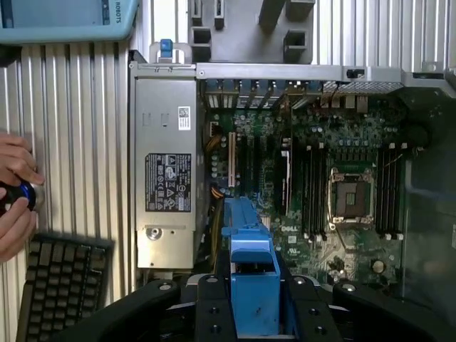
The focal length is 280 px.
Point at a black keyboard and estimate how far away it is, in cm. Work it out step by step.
Pixel: (67, 270)
Edge pixels: (23, 286), (104, 297)
Size in pixels = √((104 - 23)² + (297 - 286)²) = 82 px
Actual size ≈ 12.6 cm
Distance from the camera = focal length · actual size / size in pixels = 280 · 12.6 / 82 = 43.0 cm
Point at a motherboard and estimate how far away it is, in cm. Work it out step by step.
Pixel: (317, 167)
Edge pixels: (212, 185), (403, 192)
Size in pixels = √((403 - 212)² + (192 - 185)²) = 191 px
Actual size ≈ 31.5 cm
Distance from the camera = focal length · actual size / size in pixels = 280 · 31.5 / 191 = 46.2 cm
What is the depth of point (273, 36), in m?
0.462
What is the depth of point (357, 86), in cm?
33.2
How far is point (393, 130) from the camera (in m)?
0.452
